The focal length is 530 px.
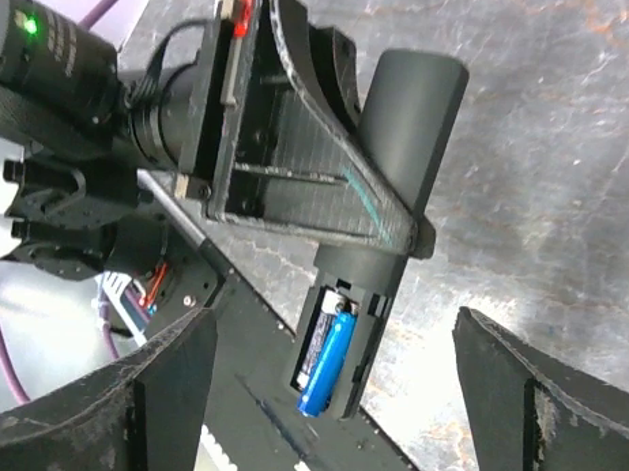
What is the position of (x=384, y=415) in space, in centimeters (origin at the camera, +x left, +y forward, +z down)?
(-4.9, 36.4, 12.6)

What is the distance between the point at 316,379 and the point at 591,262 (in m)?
0.196

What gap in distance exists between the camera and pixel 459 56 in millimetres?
384

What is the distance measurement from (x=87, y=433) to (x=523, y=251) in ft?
1.002

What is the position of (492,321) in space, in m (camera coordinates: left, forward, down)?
(-0.044, 0.128, 0.021)

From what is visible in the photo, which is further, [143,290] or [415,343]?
[143,290]

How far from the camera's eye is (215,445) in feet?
1.454

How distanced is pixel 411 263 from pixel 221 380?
0.196 meters

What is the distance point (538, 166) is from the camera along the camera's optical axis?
337 mm

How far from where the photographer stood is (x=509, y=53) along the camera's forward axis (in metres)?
0.363

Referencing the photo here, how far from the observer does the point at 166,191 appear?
54.4 cm

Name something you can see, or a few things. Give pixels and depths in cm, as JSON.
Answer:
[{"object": "blue battery", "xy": [327, 361], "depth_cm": 20.9}, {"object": "remote", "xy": [387, 132], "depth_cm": 20.7}]

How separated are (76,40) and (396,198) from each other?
0.165 metres

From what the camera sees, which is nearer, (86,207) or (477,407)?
(477,407)

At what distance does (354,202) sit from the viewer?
206mm

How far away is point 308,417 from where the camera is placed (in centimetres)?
39.9

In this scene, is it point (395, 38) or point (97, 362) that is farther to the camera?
point (97, 362)

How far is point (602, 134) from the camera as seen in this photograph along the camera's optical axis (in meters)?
0.318
